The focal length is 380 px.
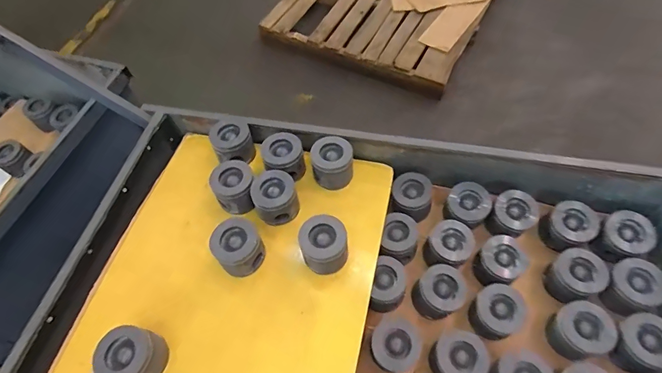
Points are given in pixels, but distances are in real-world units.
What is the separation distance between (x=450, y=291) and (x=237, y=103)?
1.59 m

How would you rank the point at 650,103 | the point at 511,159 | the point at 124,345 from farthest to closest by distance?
the point at 650,103, the point at 511,159, the point at 124,345

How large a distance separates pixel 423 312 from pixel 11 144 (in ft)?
3.83

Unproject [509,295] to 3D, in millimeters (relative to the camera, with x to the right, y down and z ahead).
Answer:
(317, 194, 679)

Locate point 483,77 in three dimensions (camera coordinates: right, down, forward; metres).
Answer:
(0.679, -0.484, 1.699)

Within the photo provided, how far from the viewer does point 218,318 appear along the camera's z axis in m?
0.67

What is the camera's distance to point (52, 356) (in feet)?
2.18

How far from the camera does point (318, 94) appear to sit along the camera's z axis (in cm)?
201.3

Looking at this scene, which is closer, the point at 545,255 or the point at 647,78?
the point at 545,255

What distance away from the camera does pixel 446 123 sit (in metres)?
1.81

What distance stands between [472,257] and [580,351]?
229 millimetres

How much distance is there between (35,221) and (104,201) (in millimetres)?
226

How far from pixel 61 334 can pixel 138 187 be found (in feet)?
0.99

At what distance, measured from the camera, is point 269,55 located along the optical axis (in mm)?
1949

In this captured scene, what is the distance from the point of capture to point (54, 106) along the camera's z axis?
1115 mm

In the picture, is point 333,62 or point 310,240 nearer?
point 310,240

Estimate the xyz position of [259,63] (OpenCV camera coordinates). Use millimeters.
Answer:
(-365, -628, 1953)

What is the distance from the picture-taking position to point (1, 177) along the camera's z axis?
1115 millimetres

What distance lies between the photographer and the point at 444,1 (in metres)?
1.81

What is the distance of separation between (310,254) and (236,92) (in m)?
1.50

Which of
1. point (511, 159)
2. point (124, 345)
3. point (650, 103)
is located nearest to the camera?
point (124, 345)

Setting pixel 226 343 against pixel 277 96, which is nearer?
pixel 226 343

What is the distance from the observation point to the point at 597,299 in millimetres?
709
